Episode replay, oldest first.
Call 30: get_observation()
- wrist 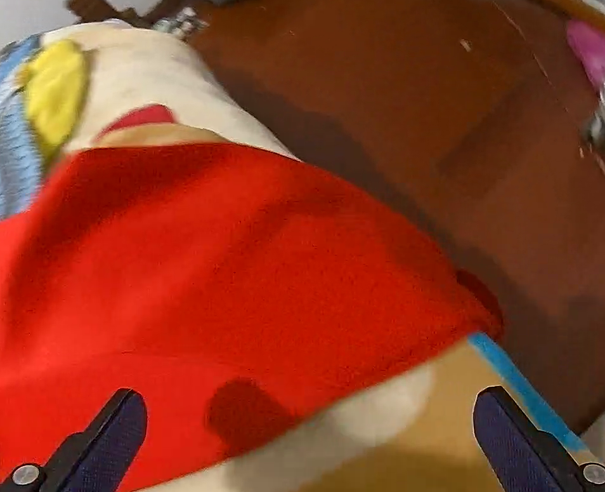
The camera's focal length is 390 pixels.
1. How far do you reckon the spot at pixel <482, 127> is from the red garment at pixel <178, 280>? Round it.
Roughly 0.71 meters
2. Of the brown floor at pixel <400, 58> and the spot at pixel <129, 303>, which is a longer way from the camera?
The brown floor at pixel <400, 58>
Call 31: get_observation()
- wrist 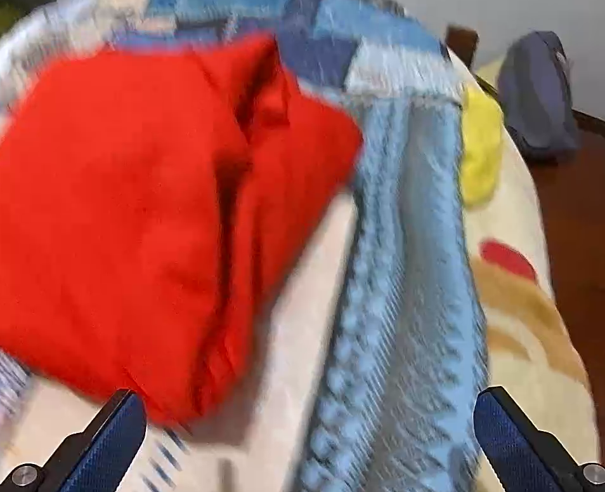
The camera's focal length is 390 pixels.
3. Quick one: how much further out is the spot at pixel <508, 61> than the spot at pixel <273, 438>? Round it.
Roughly 0.98 meters
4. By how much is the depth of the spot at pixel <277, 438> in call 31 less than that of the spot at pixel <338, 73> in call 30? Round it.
0.69 meters
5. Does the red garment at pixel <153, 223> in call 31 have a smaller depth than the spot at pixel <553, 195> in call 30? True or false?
True
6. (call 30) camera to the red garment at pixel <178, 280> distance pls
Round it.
Roughly 0.17 meters
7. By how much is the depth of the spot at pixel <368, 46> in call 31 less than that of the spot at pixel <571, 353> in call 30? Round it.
0.07 meters
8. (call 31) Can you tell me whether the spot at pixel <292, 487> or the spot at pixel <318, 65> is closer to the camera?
The spot at pixel <292, 487>
